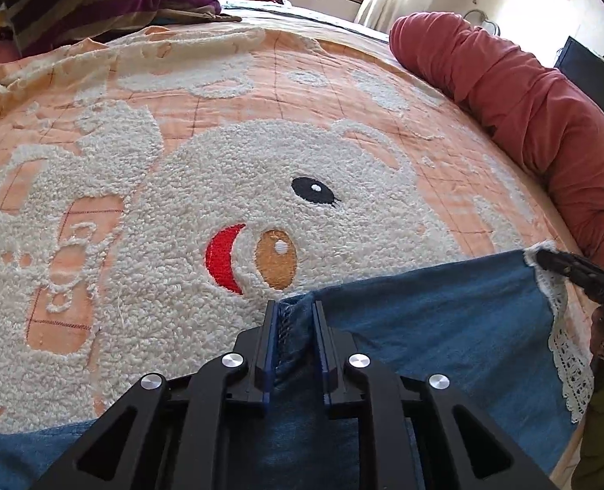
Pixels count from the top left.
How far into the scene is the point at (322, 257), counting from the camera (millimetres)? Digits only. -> 152
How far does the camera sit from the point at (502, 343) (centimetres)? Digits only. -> 13.0
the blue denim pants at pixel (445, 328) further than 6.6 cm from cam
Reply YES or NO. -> YES
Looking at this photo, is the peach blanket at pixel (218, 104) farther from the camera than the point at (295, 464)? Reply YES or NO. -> YES
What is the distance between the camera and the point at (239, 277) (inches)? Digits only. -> 5.1
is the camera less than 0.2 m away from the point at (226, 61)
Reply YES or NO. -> NO
